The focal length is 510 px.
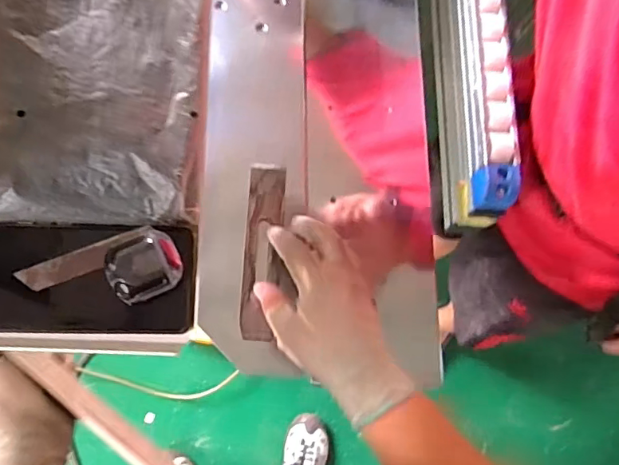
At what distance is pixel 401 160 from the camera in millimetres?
903

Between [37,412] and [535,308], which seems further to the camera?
[535,308]

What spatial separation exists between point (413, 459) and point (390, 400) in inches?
1.81

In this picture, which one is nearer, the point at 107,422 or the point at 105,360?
the point at 107,422

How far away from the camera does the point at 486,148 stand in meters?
0.630

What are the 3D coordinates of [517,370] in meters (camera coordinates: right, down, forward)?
(0.604, 0.417, 1.587)

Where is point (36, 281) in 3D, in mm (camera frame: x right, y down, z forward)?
(-192, 34, 332)

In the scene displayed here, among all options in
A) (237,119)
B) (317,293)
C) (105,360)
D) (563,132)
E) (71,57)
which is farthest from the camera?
(105,360)

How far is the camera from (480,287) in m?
1.023

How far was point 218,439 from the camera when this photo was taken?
138.0 cm

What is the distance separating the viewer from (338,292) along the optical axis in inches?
17.04

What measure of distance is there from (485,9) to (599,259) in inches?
13.82

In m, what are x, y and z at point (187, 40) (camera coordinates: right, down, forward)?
(-0.092, -0.140, 0.382)

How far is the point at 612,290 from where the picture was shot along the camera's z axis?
2.472 ft

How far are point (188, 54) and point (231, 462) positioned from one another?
126.6 centimetres

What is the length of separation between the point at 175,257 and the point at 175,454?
1.198m

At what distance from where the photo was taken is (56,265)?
0.340 meters

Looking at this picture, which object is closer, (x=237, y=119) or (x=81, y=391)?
(x=81, y=391)

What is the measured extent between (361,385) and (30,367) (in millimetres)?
264

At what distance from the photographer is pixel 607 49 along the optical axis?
19.31 inches

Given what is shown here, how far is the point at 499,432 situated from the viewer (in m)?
1.646

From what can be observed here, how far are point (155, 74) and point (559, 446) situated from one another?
5.546ft

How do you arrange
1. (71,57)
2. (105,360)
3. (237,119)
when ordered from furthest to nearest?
(105,360)
(237,119)
(71,57)
